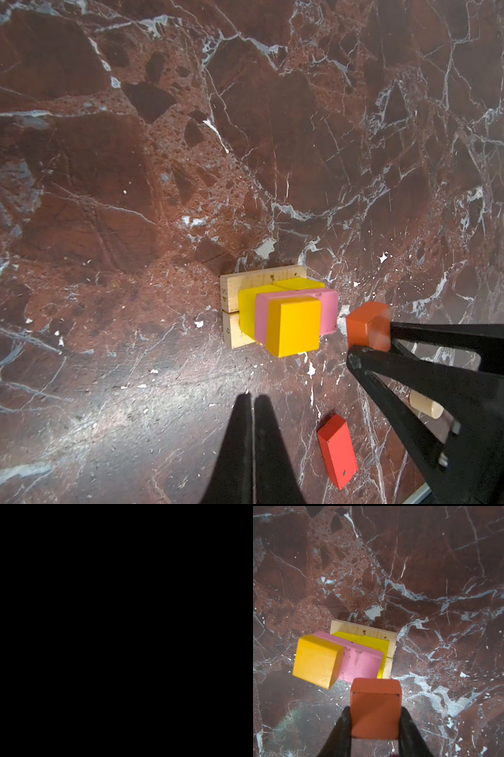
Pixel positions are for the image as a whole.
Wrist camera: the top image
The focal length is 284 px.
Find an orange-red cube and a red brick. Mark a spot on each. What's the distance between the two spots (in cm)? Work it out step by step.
Orange-red cube: at (367, 327), depth ≈ 17.1 cm
Red brick: at (338, 451), depth ≈ 28.2 cm
Gap across the image ≈ 14.5 cm
Depth gap = 28.2 − 17.1 = 11.1 cm
Total distance = √(gap across the image² + depth gap²) = √(14.5² + 11.1²) = 18.3 cm
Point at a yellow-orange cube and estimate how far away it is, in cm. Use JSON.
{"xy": [293, 327], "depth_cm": 16.4}
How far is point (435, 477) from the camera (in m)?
0.14
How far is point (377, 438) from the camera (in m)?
0.34
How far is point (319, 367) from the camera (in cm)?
28.1
